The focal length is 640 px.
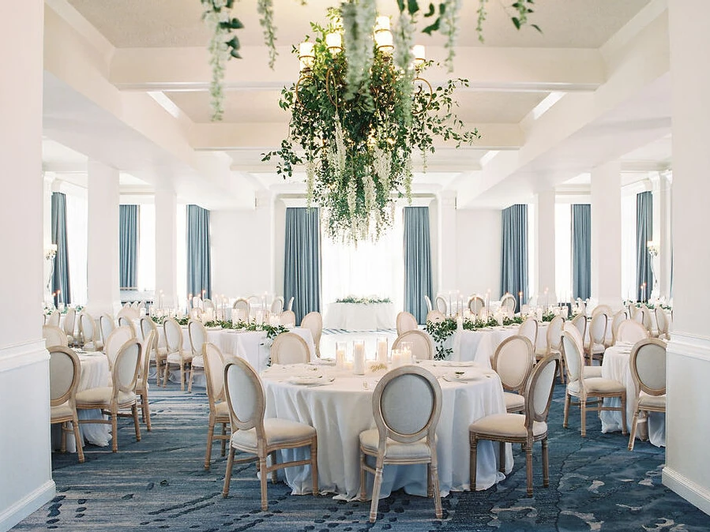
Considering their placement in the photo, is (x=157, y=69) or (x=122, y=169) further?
(x=122, y=169)

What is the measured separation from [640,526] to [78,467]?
13.9 ft

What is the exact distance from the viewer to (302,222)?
18.4 meters

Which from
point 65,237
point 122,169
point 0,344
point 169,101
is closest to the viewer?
point 0,344

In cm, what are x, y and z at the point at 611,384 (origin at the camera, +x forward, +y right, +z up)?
(634, 255, -117)

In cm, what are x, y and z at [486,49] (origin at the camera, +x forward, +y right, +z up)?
(643, 132, 218)

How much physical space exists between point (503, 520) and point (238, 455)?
2470mm

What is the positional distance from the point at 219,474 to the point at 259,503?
78cm

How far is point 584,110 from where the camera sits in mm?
7411

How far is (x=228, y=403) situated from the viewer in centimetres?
450

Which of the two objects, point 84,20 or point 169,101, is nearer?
point 84,20

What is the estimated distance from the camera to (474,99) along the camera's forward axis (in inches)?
331

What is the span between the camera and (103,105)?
6.54 meters

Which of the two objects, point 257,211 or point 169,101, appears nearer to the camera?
point 169,101

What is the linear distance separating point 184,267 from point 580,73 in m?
14.4

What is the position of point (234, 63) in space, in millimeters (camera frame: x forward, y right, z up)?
(6409, -1207, 2024)

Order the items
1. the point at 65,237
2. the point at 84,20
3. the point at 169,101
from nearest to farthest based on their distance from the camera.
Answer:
the point at 84,20 < the point at 169,101 < the point at 65,237

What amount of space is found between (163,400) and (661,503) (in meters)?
6.01

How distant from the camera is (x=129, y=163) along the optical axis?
997 centimetres

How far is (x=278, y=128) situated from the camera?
9886 millimetres

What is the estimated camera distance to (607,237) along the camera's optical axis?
10854mm

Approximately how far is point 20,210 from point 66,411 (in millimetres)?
1994

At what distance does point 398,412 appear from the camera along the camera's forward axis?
404cm
